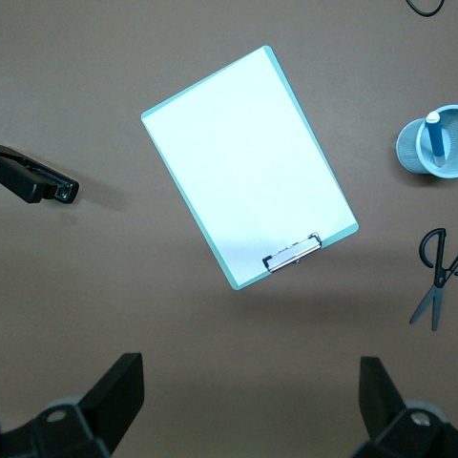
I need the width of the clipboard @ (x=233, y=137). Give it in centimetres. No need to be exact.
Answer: 22 cm or so.
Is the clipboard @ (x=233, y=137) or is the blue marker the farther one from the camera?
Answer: Farther: the clipboard
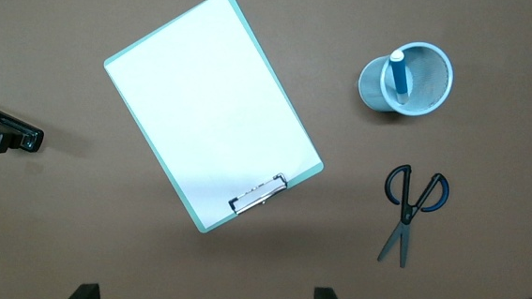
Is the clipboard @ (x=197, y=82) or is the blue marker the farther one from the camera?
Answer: Farther: the clipboard
